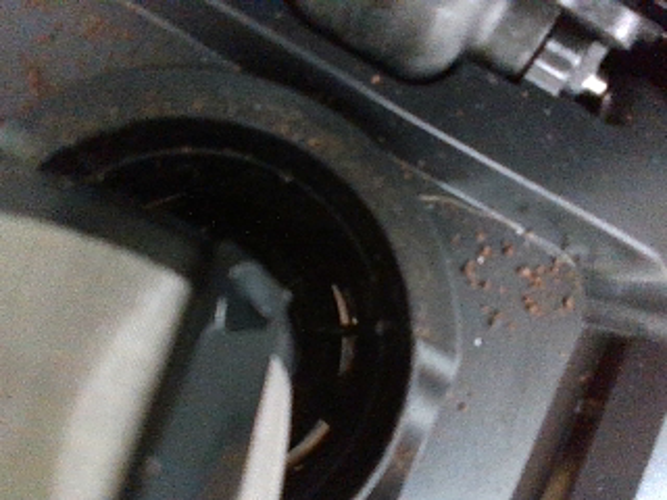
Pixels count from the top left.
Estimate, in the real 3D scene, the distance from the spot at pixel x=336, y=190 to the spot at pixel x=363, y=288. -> 0.6 inches.
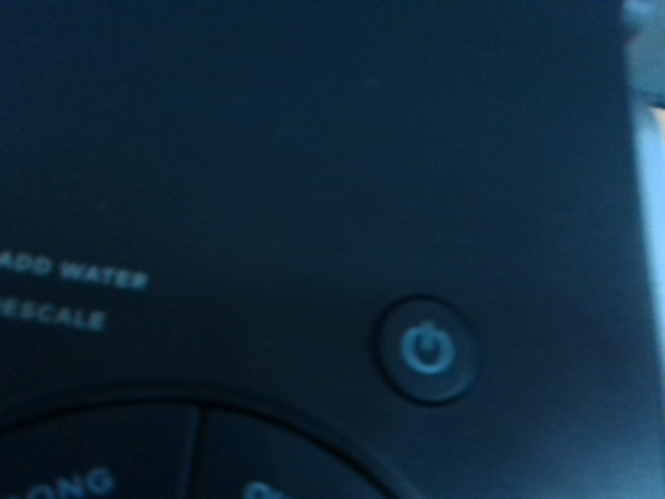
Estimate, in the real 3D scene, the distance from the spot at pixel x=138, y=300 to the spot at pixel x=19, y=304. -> 0.4 inches.
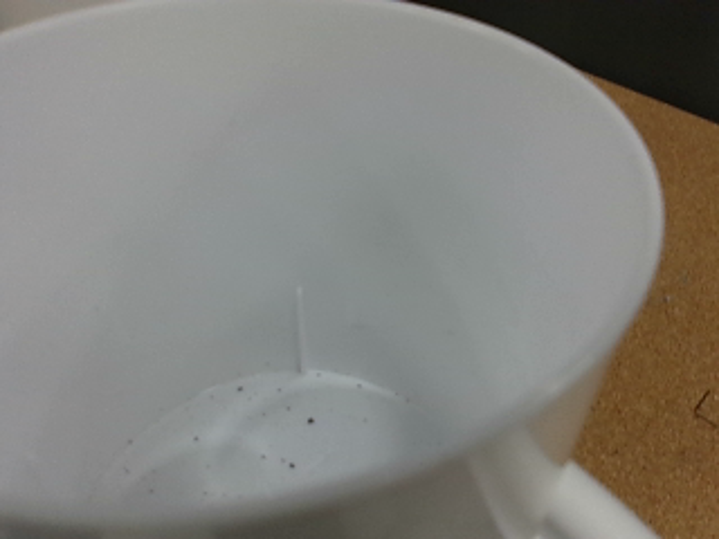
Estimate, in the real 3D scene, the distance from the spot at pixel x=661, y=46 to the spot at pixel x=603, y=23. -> 2.3 inches.
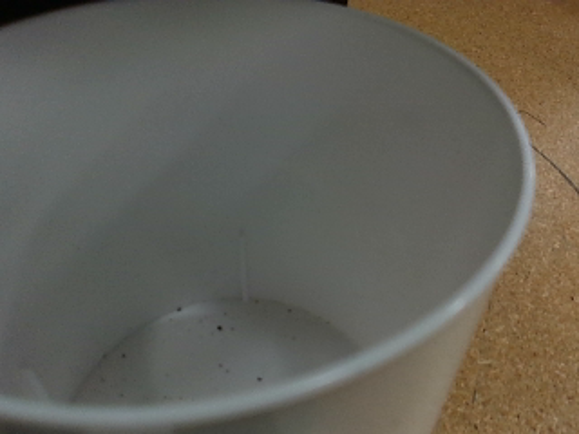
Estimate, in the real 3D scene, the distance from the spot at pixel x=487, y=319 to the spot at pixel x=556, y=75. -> 9.4 inches.
